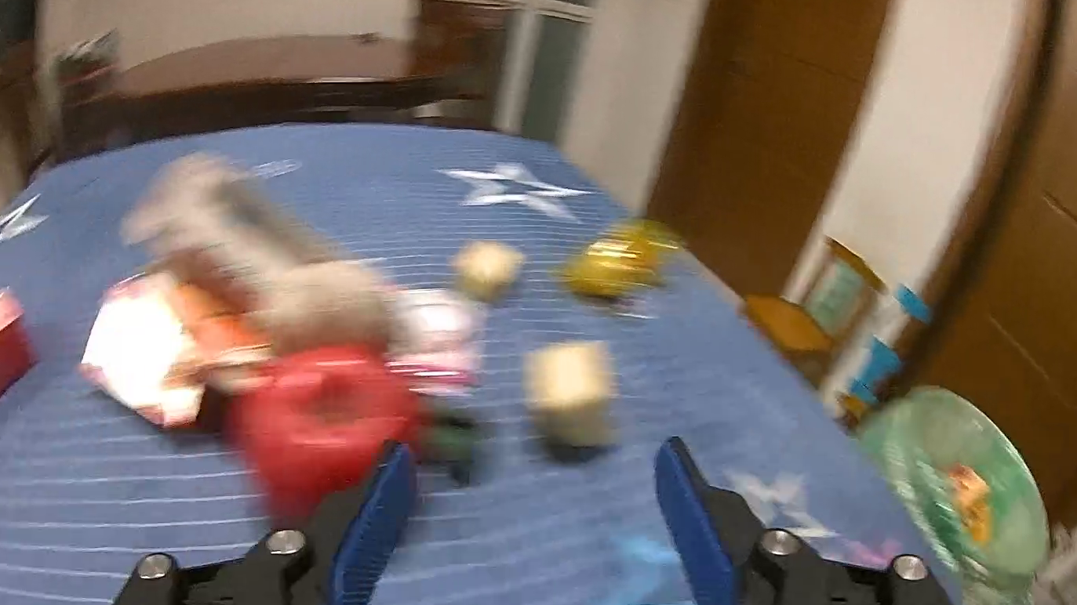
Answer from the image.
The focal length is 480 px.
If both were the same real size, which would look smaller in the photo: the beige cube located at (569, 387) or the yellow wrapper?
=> the yellow wrapper
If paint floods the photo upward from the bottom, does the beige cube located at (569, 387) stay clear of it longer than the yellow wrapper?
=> no
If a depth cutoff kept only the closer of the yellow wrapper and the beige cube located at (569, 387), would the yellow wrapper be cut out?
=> yes
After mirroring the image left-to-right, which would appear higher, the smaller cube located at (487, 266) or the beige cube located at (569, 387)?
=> the smaller cube
